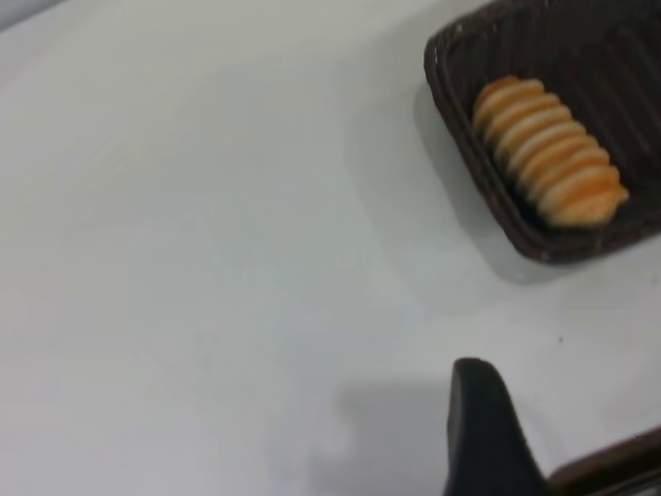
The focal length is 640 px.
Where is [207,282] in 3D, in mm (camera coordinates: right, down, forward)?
(-107, 30, 564)

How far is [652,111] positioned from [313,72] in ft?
0.943

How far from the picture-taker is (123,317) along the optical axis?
1.870 ft

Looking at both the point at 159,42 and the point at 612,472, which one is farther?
the point at 159,42

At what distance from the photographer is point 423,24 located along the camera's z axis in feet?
1.902

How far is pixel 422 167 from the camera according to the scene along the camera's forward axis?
0.555 meters

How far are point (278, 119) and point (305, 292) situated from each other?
16.0 centimetres

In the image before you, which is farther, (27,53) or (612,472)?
(27,53)

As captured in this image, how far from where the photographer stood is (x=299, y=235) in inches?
22.04

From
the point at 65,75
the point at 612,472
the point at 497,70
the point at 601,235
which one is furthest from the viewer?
the point at 65,75

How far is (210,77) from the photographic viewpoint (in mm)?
602

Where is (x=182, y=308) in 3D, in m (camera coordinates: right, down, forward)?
(-0.129, 0.053, 0.563)

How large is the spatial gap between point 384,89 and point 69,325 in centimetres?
34.8

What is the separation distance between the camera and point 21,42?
0.639 meters

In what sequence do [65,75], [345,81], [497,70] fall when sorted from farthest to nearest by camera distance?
[65,75]
[345,81]
[497,70]

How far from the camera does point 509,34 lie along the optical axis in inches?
19.69

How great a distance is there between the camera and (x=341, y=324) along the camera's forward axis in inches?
21.21

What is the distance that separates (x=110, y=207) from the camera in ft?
1.942

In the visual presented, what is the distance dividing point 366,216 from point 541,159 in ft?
0.511

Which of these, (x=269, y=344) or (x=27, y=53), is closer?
(x=269, y=344)

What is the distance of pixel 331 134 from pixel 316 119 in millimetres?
20

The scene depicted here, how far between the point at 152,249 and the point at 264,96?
6.71 inches

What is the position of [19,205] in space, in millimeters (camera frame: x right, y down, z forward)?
(-286, -39, 606)
